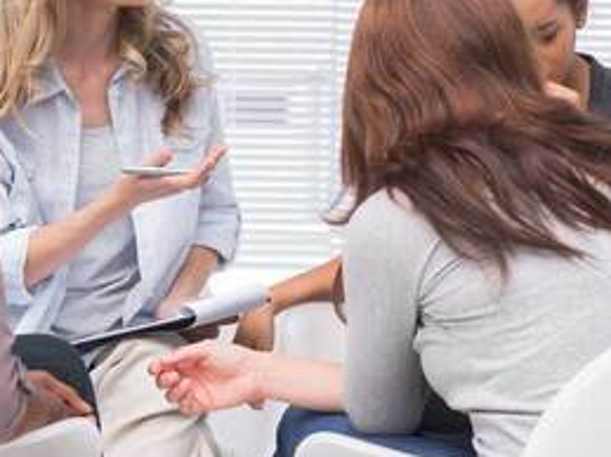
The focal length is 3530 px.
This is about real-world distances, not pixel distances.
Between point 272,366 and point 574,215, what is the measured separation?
557mm

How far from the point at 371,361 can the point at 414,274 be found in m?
0.15

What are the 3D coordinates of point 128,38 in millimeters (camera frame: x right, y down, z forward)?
(-262, -282, 5224)

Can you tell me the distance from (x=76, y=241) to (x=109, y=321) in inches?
12.2

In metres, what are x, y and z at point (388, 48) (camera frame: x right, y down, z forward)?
(0.09, -0.20, 3.87)

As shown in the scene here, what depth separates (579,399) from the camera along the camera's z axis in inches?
130

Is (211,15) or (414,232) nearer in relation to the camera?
(414,232)

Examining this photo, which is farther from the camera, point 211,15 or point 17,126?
point 211,15

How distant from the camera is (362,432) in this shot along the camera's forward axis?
3922 millimetres

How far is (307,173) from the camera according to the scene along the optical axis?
7.83 meters

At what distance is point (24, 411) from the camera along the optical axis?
3464 mm

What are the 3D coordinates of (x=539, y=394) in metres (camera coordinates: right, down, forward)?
(0.24, 0.17, 3.64)

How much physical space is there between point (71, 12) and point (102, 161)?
24 centimetres

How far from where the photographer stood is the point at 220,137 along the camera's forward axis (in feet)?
17.2

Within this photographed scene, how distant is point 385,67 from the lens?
3.87 meters

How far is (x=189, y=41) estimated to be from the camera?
529 centimetres

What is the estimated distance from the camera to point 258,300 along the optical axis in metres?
4.52

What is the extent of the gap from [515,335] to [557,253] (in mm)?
96

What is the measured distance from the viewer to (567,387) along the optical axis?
3.33m

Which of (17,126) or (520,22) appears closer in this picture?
(520,22)

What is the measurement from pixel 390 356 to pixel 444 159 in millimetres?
226

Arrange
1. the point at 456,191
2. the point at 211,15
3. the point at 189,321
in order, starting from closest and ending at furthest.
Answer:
the point at 456,191, the point at 189,321, the point at 211,15

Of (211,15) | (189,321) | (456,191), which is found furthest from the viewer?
(211,15)
